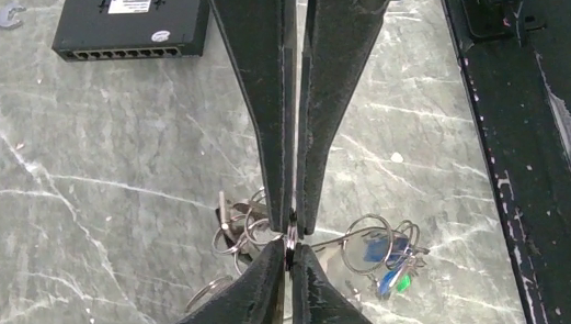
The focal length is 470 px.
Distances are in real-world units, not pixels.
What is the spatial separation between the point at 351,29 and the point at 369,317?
313 millimetres

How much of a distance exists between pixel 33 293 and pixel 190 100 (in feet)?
0.767

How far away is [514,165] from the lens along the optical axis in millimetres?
392

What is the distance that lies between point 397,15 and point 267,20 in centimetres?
40.2

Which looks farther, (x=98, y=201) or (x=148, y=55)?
(x=148, y=55)

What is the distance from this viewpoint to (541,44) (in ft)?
1.396

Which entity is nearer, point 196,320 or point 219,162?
point 196,320

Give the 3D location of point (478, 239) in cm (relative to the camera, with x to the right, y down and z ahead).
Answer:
(15.8, 6.4, 37.7)

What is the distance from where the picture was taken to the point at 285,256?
0.130 metres

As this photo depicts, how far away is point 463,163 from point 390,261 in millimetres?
107

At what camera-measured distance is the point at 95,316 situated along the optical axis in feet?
1.374

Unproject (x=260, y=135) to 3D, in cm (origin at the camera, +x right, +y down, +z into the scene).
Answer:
(-0.6, -0.7, 12.5)

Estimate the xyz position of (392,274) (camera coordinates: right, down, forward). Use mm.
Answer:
(89, 92, 381)

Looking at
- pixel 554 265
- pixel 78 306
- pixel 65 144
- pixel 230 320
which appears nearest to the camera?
pixel 230 320

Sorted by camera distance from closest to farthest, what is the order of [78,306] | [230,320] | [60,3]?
[230,320] < [78,306] < [60,3]

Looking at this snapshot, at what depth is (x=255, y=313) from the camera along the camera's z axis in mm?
87

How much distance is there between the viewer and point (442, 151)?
0.412 m

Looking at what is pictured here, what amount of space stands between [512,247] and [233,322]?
0.347m

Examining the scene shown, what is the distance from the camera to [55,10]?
1.871 feet

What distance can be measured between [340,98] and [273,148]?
0.023 meters

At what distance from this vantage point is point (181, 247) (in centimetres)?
42.7

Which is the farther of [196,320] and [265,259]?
[265,259]

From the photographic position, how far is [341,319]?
0.084 m
